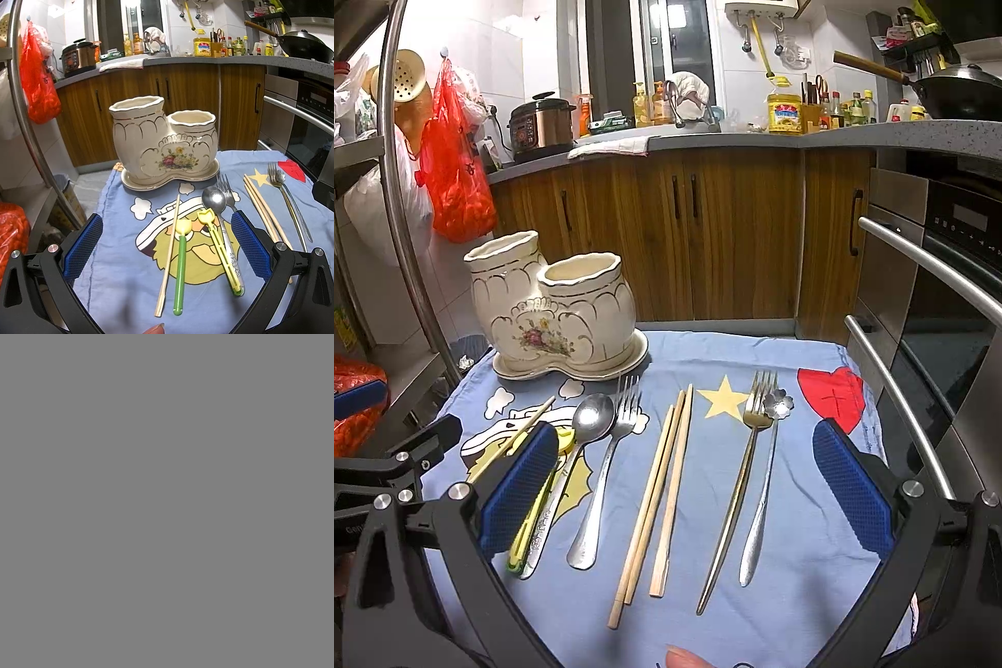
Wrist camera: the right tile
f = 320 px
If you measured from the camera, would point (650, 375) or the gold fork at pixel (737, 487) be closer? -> the gold fork at pixel (737, 487)
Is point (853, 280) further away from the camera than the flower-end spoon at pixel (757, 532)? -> yes
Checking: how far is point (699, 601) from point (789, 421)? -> around 16.7 centimetres
